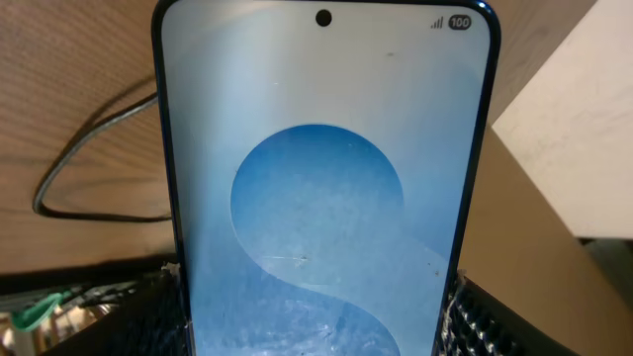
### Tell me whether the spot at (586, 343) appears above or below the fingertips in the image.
Below.

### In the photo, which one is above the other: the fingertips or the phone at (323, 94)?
The phone at (323, 94).

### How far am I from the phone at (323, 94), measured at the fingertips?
About 57 millimetres.

